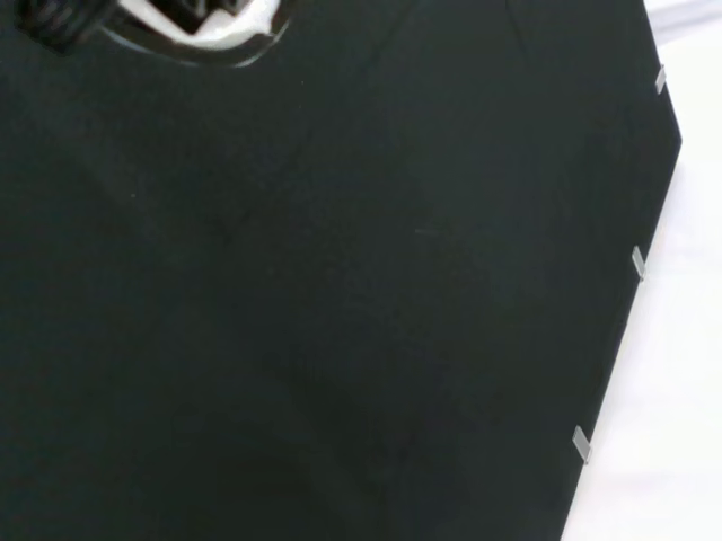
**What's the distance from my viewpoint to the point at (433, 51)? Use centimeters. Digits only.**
53.0

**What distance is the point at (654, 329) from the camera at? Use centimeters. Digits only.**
80.4

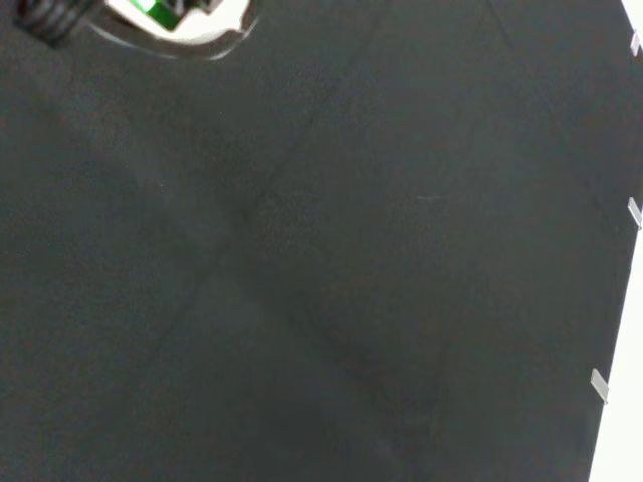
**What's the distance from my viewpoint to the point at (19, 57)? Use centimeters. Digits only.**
29.5

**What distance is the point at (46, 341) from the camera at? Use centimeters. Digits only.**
28.8

